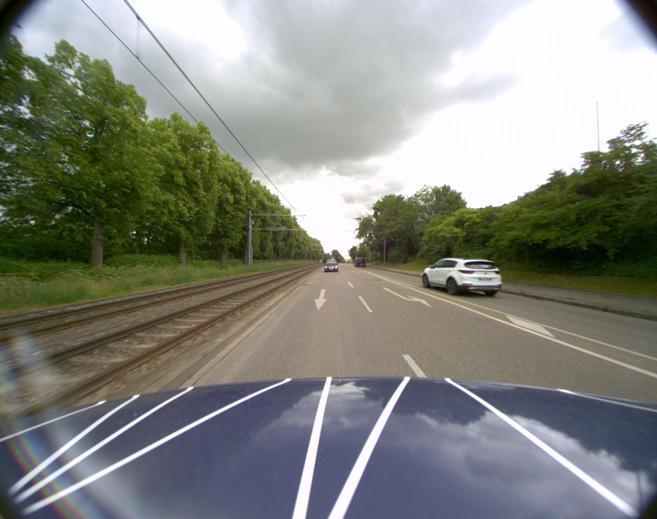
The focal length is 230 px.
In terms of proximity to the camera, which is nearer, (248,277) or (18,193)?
(18,193)

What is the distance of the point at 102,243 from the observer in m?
12.7

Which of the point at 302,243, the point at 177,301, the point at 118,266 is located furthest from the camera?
the point at 302,243

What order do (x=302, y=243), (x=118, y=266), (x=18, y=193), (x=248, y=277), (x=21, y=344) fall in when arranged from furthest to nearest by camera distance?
(x=302, y=243), (x=248, y=277), (x=118, y=266), (x=18, y=193), (x=21, y=344)

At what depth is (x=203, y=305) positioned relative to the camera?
9285mm

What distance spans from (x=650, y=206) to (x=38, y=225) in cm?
2939

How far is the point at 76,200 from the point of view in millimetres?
11818

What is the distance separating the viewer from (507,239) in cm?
1362

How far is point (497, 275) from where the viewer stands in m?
7.97

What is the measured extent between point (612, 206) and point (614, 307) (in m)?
6.85

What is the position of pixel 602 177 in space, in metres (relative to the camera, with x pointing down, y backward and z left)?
(-3.87, -10.60, -12.52)

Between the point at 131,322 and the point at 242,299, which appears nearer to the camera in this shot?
the point at 131,322

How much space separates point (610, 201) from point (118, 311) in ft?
68.2

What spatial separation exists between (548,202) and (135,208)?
2423 centimetres

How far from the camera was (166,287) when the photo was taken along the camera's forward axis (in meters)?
13.3

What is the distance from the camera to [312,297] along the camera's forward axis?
10373 mm

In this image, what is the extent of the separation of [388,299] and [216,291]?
9820 millimetres

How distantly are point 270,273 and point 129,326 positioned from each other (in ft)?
75.4

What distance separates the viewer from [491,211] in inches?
760

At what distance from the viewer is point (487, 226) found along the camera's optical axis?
1928 centimetres

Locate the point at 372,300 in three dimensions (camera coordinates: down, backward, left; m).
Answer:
(1.50, -9.13, -1.68)

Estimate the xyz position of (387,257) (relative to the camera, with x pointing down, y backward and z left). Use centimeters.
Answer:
(-110, -5723, -1421)
